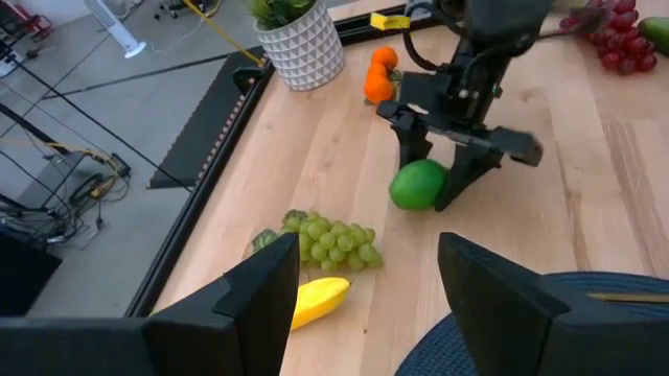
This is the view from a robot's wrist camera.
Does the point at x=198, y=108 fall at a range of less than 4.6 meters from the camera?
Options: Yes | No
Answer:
Yes
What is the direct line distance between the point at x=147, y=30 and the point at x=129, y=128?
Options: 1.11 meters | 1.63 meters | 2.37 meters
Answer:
2.37 meters
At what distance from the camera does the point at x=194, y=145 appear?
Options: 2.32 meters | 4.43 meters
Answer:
2.32 meters
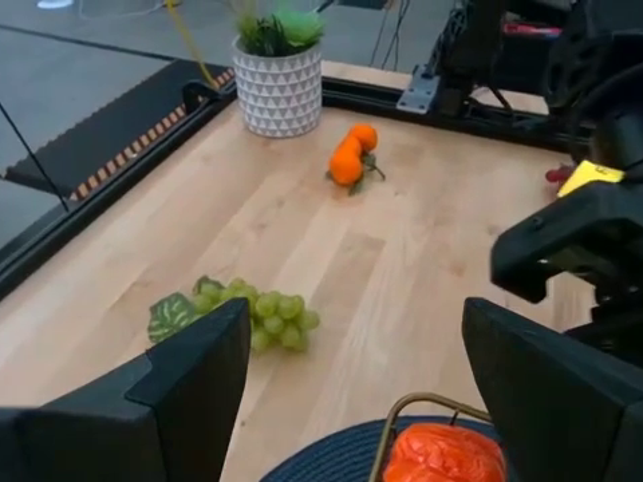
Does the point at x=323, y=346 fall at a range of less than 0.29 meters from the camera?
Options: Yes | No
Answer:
No
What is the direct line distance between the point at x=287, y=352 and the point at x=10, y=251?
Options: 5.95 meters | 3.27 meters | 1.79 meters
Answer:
1.79 meters
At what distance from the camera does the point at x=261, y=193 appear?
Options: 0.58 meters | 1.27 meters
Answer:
0.58 meters
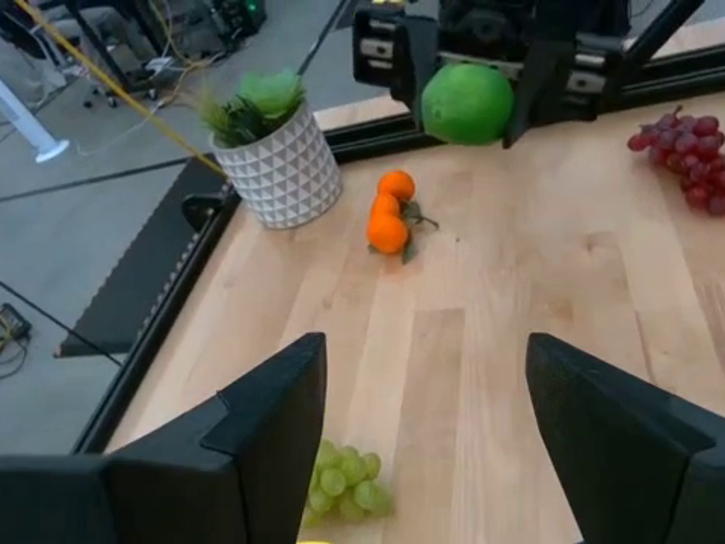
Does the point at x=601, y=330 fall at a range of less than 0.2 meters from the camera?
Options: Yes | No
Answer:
No
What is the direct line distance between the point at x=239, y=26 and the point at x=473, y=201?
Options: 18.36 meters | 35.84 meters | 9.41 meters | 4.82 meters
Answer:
4.82 meters
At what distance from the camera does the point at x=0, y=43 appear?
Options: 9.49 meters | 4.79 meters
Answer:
4.79 meters
